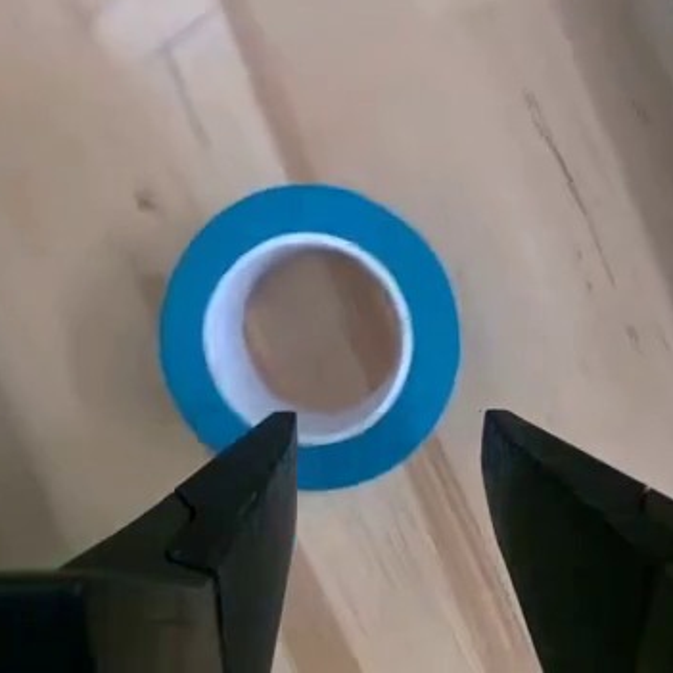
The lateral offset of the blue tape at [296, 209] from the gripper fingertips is 0.019 m to the left.
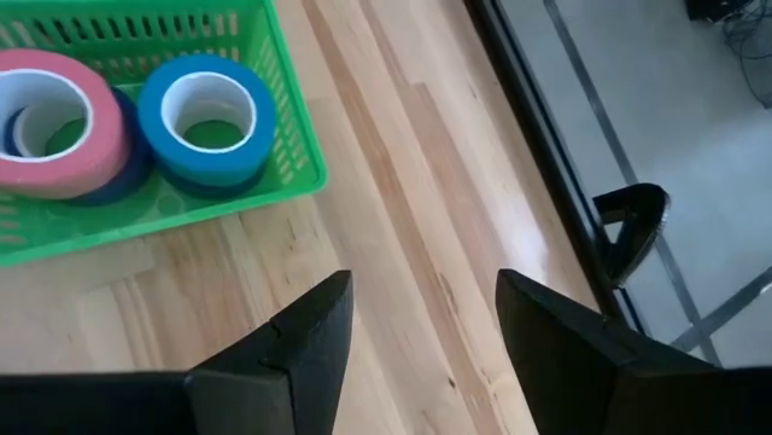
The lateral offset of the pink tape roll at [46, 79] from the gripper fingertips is 0.160 m to the left.
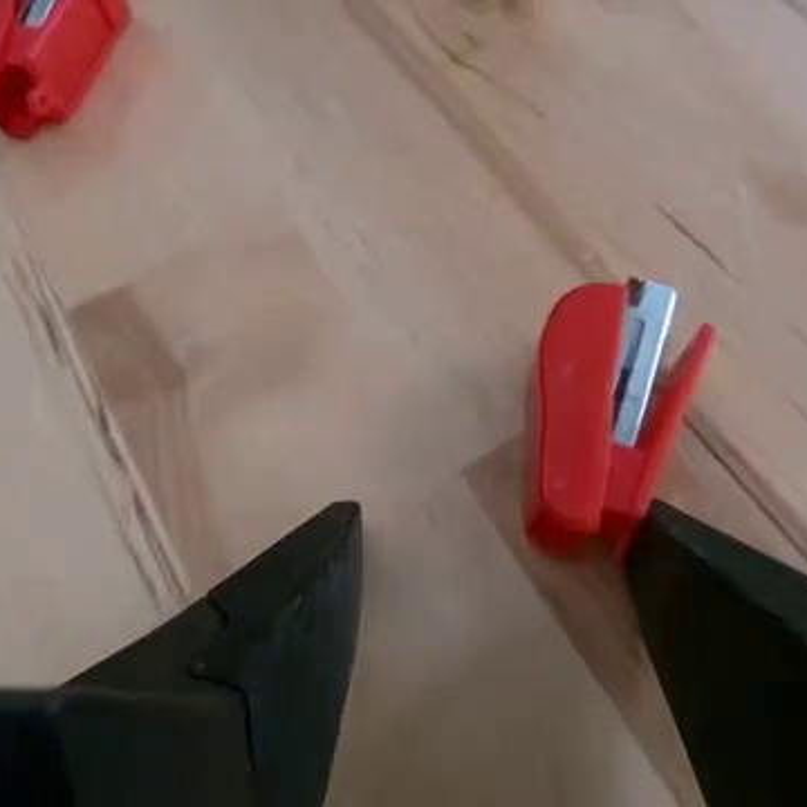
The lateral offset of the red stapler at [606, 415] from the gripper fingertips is 0.013 m to the right.
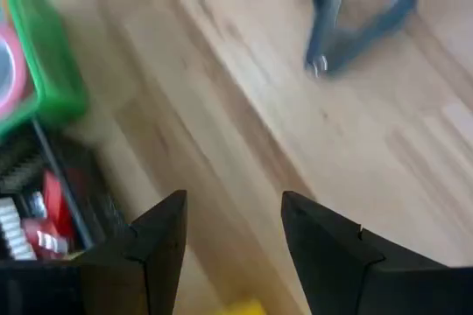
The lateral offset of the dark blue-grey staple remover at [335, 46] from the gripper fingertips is 0.056 m to the right.
